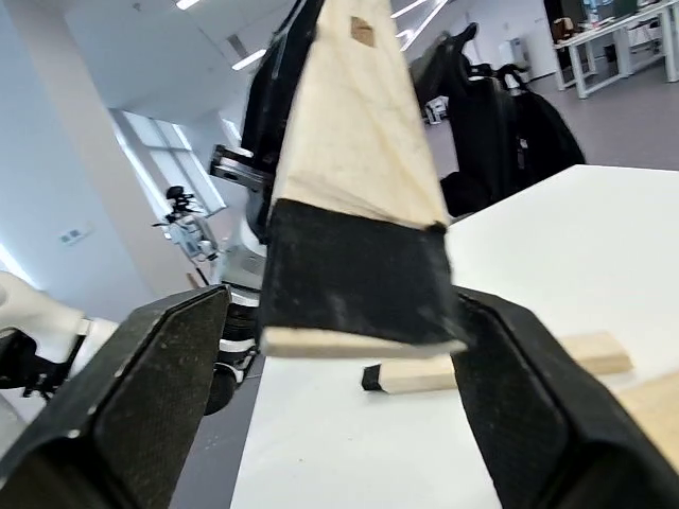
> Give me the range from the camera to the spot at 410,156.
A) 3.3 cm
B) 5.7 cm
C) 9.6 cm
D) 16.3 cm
C
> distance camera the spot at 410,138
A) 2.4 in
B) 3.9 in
B
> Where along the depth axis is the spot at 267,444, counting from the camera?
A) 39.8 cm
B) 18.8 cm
A
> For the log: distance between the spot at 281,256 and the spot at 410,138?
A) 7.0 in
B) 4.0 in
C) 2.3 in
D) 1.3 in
C
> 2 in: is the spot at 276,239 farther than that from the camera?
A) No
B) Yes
B
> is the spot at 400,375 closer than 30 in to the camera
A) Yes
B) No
A
